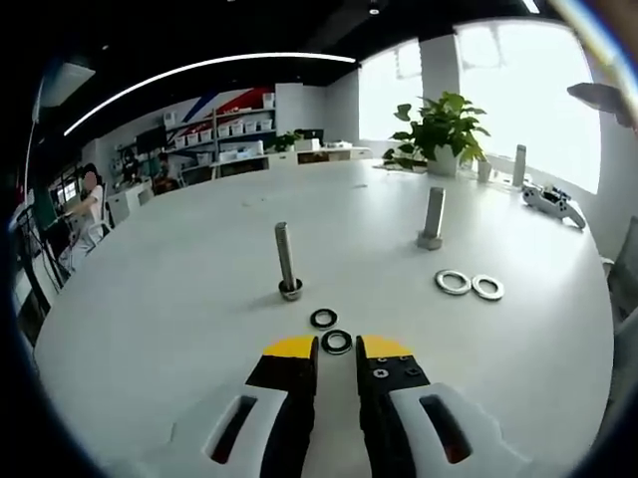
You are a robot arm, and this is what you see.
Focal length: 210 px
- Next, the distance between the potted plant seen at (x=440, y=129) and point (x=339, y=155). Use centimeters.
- 247.3 centimeters
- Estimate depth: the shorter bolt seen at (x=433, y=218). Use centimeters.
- 22.2 centimeters
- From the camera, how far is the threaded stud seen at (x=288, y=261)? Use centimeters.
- 14.5 centimeters
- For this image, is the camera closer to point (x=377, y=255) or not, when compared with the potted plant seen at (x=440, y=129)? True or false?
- true
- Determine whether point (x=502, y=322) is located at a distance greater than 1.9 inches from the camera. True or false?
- true
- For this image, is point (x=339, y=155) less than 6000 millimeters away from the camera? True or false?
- true
